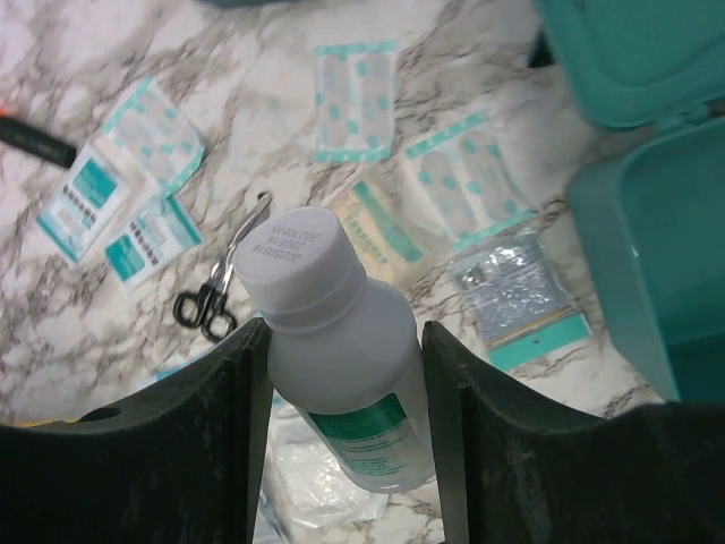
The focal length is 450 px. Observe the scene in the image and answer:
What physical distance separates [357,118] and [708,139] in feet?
0.815

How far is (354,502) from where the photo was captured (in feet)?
1.320

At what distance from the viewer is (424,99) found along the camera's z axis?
1.099ft

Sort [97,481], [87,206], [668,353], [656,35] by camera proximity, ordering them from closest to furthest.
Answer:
[97,481] → [656,35] → [668,353] → [87,206]

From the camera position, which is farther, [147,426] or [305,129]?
[305,129]

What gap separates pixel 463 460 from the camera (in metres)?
0.088

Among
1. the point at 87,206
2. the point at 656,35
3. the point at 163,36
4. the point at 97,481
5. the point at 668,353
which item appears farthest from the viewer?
the point at 87,206

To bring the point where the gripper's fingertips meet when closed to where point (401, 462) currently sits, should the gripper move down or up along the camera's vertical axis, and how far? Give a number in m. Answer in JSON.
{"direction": "down", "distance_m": 0.042}

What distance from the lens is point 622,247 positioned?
216mm

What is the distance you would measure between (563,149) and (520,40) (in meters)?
0.084

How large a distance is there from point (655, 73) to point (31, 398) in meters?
0.601

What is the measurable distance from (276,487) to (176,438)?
38.7cm

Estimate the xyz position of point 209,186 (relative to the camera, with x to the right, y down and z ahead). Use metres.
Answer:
(-0.136, -0.077, 0.382)

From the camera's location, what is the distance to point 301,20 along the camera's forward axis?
0.344 m

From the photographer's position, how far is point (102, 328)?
42.9 centimetres

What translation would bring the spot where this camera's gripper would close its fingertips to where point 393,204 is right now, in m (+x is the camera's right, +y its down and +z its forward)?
(0.026, -0.072, 0.181)

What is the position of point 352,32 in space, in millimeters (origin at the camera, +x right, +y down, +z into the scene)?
(-10, -186, 338)

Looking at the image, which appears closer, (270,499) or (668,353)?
(668,353)

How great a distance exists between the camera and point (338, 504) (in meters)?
0.406

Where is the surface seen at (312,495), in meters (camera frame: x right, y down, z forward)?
(-0.049, 0.201, 0.403)

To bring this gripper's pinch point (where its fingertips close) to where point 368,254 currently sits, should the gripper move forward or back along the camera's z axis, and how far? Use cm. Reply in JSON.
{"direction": "forward", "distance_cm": 19.6}

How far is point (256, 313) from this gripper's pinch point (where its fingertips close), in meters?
0.258

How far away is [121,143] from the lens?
389 mm

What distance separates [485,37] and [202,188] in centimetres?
25.7

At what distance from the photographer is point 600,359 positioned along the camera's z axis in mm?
340

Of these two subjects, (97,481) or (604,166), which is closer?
(97,481)

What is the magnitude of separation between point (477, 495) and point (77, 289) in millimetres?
461
